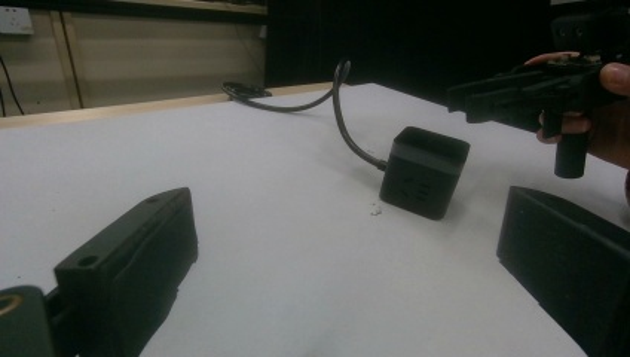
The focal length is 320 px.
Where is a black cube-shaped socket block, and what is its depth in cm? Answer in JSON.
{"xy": [430, 153], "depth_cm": 25.8}
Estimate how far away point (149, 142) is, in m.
0.324
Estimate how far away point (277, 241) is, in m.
0.224
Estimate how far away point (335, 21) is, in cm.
111.4
